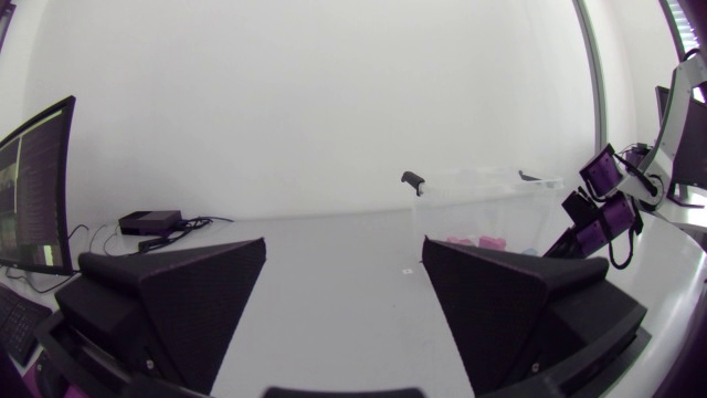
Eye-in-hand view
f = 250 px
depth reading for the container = 32.7 centimetres.
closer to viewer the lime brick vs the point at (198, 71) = Lime brick not found.
